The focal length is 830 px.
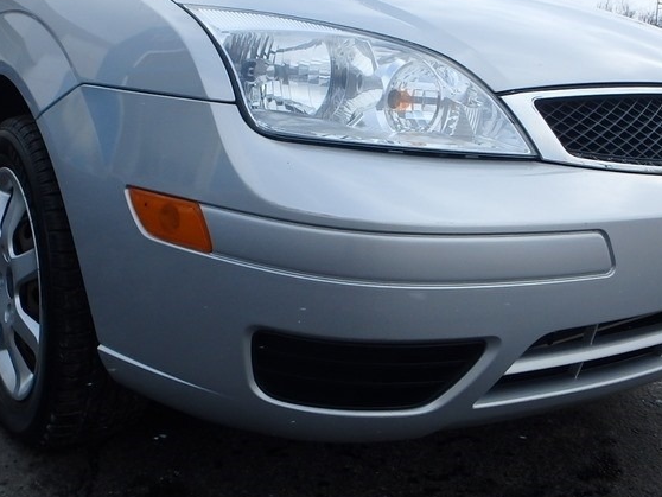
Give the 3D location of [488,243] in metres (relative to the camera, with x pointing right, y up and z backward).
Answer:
(0.24, 0.01, -1.25)

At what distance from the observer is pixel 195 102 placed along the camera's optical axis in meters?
1.30

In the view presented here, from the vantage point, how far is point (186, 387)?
1.38 metres

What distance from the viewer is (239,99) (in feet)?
4.24

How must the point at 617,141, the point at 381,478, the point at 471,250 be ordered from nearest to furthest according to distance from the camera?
1. the point at 471,250
2. the point at 617,141
3. the point at 381,478

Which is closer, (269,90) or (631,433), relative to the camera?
(269,90)

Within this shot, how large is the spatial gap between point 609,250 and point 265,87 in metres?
0.62

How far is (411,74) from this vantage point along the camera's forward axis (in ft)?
4.58

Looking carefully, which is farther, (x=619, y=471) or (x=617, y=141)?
(x=619, y=471)

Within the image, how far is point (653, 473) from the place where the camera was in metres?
1.85

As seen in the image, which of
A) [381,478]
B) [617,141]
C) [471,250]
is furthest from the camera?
[381,478]

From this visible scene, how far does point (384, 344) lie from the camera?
126 centimetres

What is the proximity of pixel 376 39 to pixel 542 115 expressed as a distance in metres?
0.32

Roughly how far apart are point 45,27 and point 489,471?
1313 millimetres

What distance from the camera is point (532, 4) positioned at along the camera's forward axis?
188 cm

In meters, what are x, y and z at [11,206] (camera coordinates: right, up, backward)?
(-0.70, 0.09, -1.82)

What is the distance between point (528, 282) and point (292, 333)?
1.22 ft

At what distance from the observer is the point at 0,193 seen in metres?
1.87

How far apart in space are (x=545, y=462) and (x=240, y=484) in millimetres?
679

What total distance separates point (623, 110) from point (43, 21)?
115cm

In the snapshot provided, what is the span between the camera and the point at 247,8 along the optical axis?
1.42 m

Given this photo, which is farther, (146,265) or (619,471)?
(619,471)

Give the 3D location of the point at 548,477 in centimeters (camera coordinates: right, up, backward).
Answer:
(47, -49, -181)
